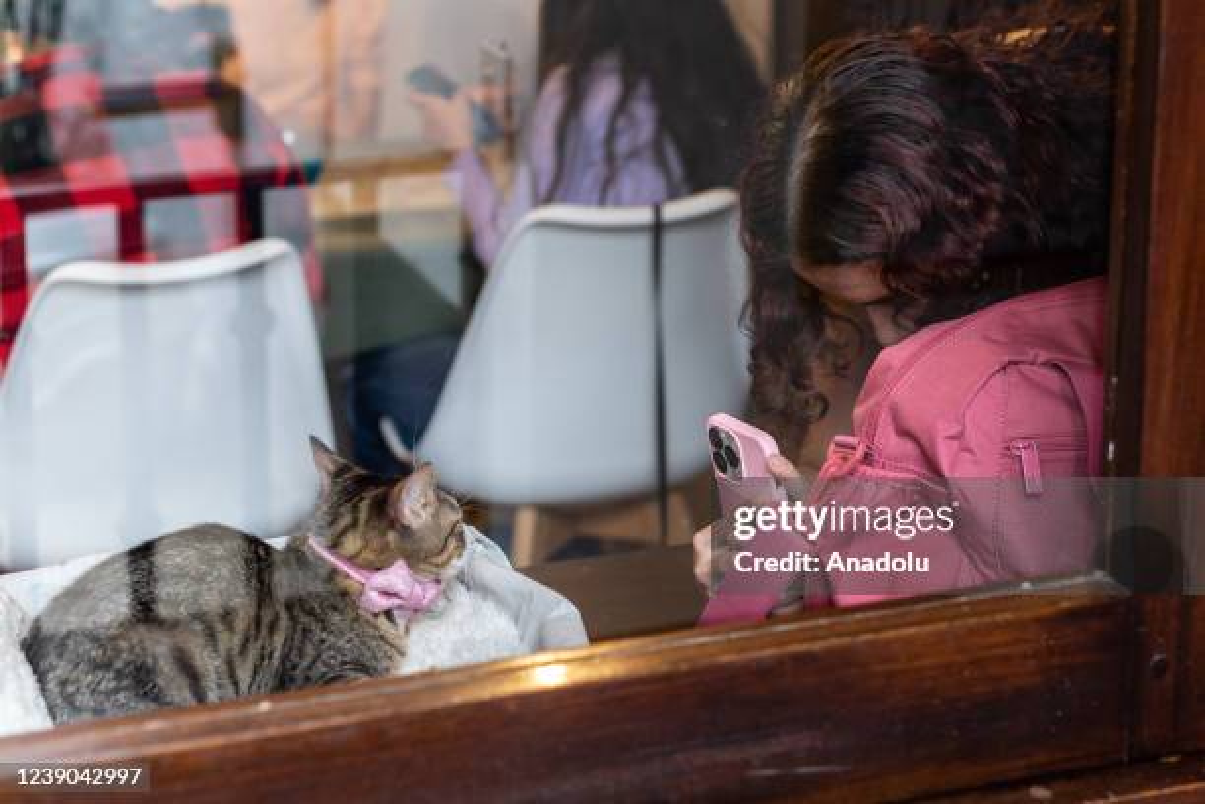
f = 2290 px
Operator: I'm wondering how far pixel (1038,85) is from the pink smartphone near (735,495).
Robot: 0.42 m.
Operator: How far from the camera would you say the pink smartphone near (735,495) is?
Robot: 1.93 m.
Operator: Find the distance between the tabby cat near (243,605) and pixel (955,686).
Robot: 0.58 m.
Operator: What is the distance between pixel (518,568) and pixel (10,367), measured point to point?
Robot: 0.50 m.
